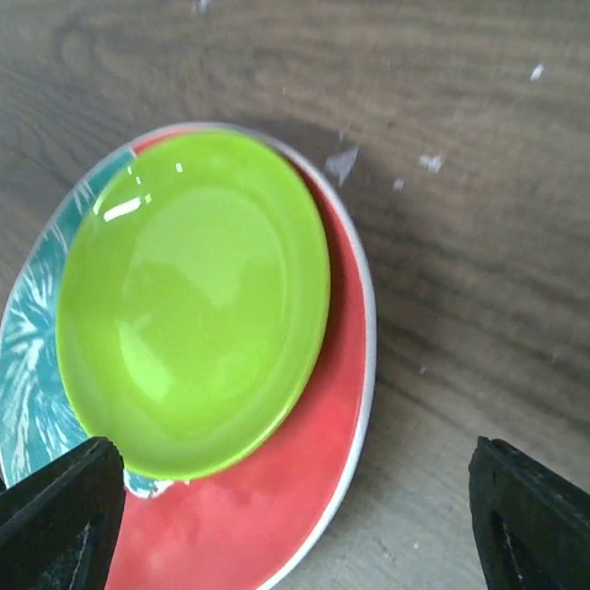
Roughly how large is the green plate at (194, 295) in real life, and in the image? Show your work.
Actual size ≈ 14.7 cm
Edges: (171, 478), (215, 132)
Size in the image = sqrt((215 - 171)^2 + (478 - 132)^2) = 349 px
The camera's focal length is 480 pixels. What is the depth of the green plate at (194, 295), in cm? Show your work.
Depth = focal length * actual size / size in the image = 480 * 14.7 / 349 = 20.2 cm
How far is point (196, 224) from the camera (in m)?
0.23
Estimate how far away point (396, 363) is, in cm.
19.7
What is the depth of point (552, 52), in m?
0.19
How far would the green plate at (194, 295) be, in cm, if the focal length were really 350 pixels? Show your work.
Depth = focal length * actual size / size in the image = 350 * 14.7 / 349 = 14.7 cm
